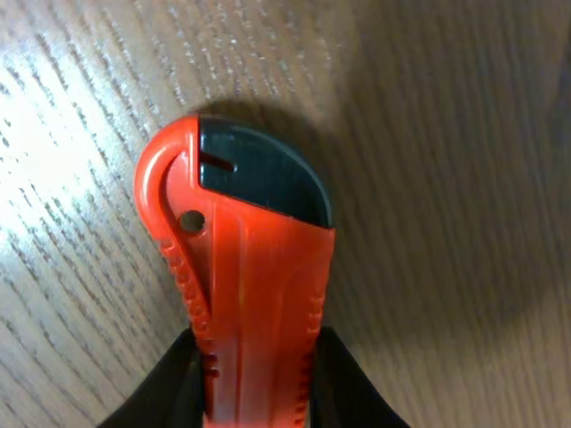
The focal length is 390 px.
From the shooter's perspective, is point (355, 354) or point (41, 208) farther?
point (355, 354)

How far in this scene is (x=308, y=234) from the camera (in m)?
0.075

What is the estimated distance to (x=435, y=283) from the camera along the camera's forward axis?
10.2 cm

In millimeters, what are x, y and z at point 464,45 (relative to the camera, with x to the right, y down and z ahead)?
(37, -35, 83)

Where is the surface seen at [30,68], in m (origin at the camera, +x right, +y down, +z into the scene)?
(-0.048, -0.028, 0.069)

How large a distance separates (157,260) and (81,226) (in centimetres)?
1.8

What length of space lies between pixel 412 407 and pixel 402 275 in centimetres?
4.5

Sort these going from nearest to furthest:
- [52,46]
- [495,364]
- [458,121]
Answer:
[52,46], [458,121], [495,364]

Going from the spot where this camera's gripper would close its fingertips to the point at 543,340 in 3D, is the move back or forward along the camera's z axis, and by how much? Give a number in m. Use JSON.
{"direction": "forward", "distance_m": 0.021}

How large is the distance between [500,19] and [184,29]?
0.064 metres

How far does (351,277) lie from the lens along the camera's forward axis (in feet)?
0.318

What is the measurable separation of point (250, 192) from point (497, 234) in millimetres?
66

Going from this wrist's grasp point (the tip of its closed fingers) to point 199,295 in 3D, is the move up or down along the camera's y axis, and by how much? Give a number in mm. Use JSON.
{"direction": "up", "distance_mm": 18}

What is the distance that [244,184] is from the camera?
71 millimetres

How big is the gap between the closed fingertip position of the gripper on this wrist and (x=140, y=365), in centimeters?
2.7

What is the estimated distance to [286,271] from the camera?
0.250ft

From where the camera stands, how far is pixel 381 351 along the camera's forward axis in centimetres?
10.7

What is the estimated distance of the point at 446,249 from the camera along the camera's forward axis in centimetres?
9.9

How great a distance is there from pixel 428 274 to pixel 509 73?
0.049 metres

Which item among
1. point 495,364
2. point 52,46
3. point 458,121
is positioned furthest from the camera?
point 495,364

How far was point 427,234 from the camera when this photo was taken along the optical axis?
0.097 m

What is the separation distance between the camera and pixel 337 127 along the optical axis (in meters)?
0.084

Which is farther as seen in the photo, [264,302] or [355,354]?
[355,354]

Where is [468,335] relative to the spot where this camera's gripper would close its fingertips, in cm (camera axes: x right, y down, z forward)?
(6.0, 0.0, 1.6)

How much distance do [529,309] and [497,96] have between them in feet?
0.197

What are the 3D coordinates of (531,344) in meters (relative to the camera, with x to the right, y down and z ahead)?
(0.070, 0.037, 0.116)
